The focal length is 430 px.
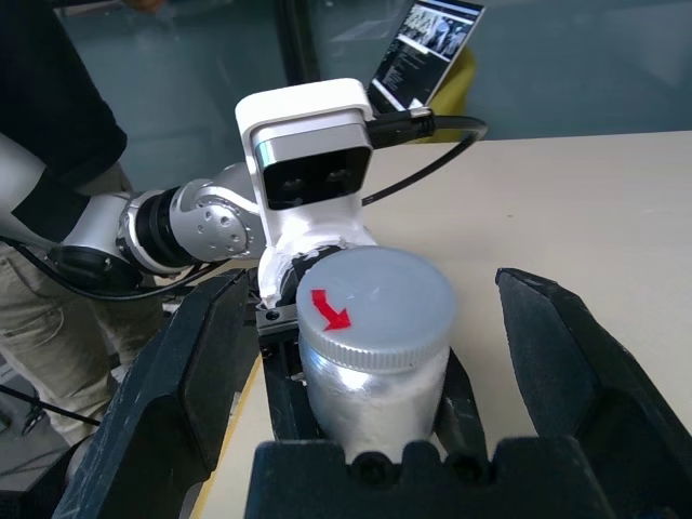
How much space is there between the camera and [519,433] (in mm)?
283

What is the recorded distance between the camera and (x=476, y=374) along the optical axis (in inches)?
12.79

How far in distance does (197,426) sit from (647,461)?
78mm

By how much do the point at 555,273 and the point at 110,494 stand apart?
42.5 cm

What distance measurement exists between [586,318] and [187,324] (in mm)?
86

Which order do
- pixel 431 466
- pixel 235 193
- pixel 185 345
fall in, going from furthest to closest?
pixel 235 193
pixel 185 345
pixel 431 466

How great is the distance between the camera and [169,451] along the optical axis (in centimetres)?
7.6

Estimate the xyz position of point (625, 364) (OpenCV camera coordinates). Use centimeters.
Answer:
(5.4, 2.0, 8.0)

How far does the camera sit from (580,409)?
8.1 centimetres

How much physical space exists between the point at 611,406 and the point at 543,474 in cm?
2.7

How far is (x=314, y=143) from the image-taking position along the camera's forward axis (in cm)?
17.4

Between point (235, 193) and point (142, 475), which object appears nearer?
point (142, 475)

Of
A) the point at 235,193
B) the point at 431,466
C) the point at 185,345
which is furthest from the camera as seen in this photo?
the point at 235,193

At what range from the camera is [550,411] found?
92 millimetres

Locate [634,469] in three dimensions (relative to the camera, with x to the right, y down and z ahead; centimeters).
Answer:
(5.0, 3.6, 7.1)

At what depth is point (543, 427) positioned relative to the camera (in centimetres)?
9.5

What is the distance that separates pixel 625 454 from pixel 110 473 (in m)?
0.084

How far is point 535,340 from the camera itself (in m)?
0.101

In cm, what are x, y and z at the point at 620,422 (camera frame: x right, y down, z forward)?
(5.0, 2.9, 7.5)

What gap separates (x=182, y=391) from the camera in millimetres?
75

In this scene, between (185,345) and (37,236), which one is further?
(37,236)

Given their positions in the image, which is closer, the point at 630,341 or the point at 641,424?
the point at 641,424
